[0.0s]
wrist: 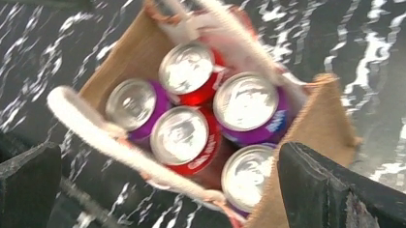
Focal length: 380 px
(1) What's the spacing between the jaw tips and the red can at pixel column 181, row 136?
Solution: about 0.187 meters
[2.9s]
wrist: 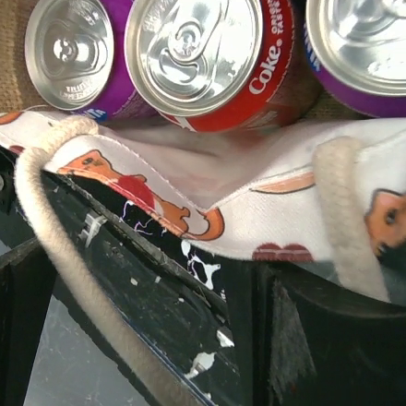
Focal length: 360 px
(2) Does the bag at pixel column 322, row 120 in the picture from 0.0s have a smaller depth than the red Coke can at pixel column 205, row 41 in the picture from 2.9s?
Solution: no
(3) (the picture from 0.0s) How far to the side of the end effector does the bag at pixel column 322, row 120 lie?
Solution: right by 0.107 meters
